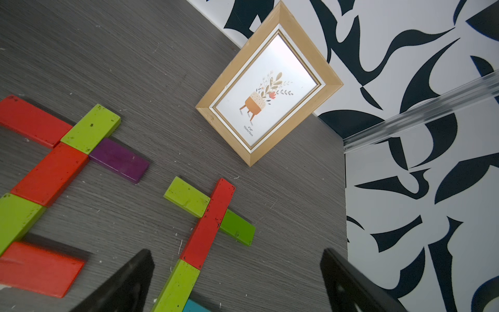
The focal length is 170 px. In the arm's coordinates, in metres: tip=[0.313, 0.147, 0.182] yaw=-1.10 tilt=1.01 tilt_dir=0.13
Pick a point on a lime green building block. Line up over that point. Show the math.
Lime green building block: pixel (181, 194)
Where the gripper would land: (180, 252)
Gap right in the picture: about -0.012 m
Gap up in the picture: about 0.067 m
Picture right, in the arm's axes = (cos(yaw), sin(yaw)) = (cos(-1.10), sin(-1.10)) = (0.454, -0.891)
Picture up, in the arm's axes = (-sin(yaw), cos(yaw)) = (0.891, 0.454)
Move = gap right * picture right + gap up * picture up = -0.012 * (0.454, -0.891) + 0.067 * (0.891, 0.454) = (0.054, 0.041) m
Goal = tip + move = (0.313, 0.147) + (0.054, 0.041) = (0.367, 0.188) m
Length of the move = sqrt(0.054^2 + 0.041^2) = 0.068 m
Lined up before moving (within 0.02 m)? 0.068 >= 0.02, so no
